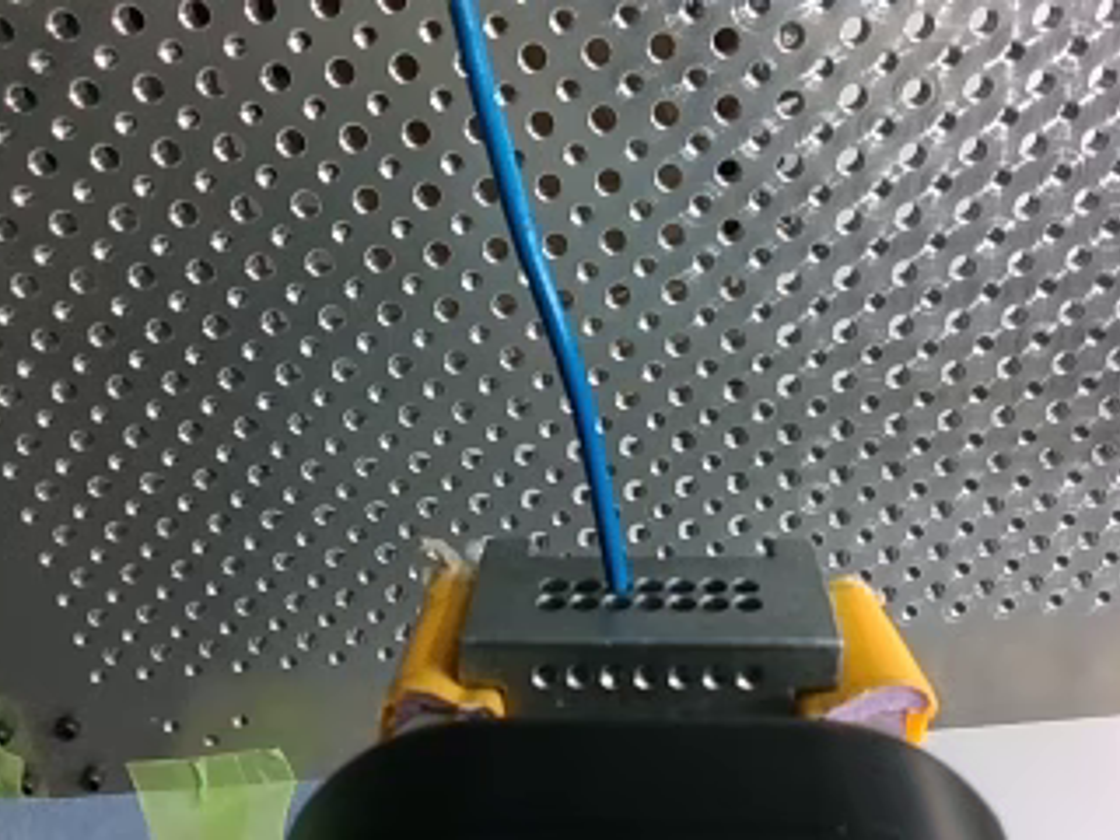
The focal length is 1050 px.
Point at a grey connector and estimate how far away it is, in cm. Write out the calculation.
Pixel: (645, 617)
Opposite edges: (463, 628), (838, 628)
Size in pixels = 838 − 463 = 375 px
True size ≈ 4.1 cm
Depth = focal length × true size ÷ size in pixels = 1050 × 4.1 ÷ 375 = 11.5 cm
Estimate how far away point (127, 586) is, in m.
0.420
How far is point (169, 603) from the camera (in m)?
0.424
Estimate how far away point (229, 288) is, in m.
0.361
